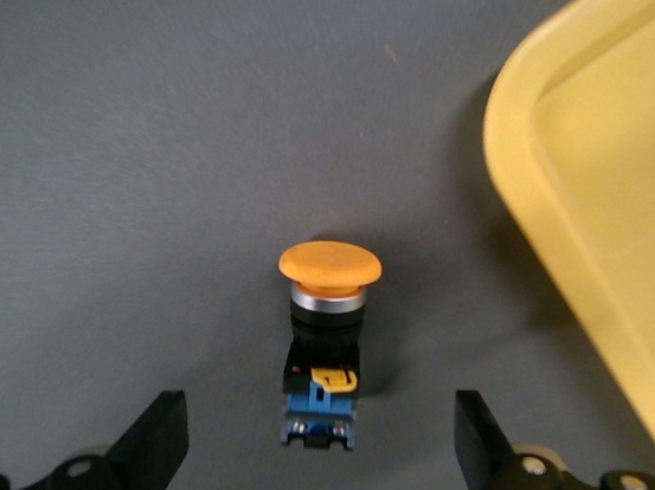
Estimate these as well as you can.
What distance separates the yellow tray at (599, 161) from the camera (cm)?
17.4
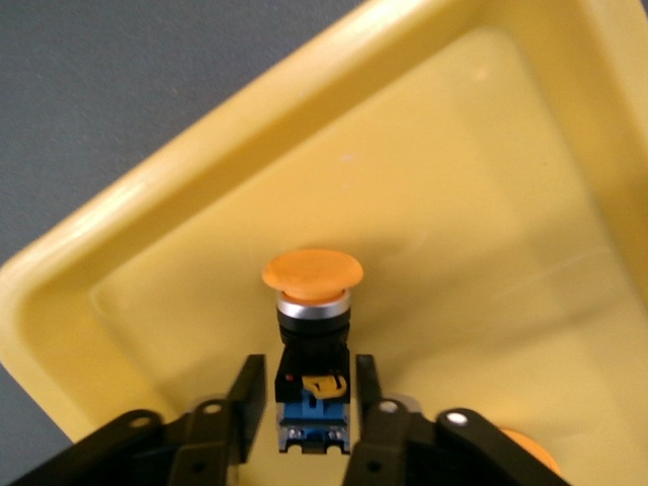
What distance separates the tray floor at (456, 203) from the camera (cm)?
16.2
